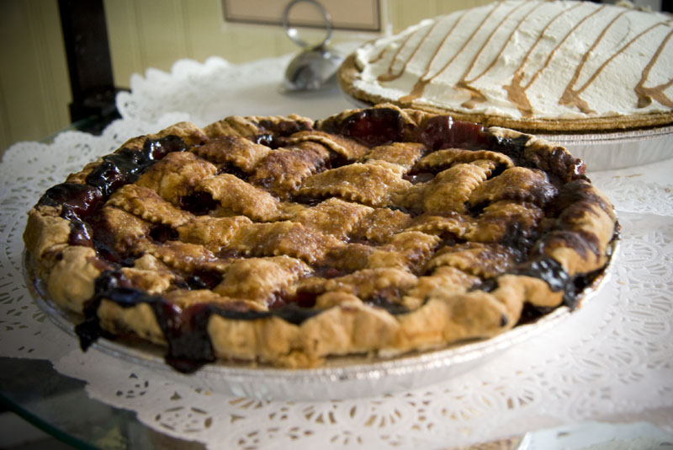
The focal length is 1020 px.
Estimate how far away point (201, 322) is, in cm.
42.0
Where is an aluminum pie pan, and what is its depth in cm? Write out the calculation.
Location: (335, 370)
Endpoints: (66, 332), (596, 294)
Size in pixels = sqrt((596 - 66)^2 + (332 - 294)^2) = 531 px
Physical size: about 21.5 cm
Depth = focal length * physical size / size in pixels = 1020 * 21.5 / 531 = 41.3 cm
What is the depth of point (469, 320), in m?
0.415
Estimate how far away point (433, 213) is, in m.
0.504
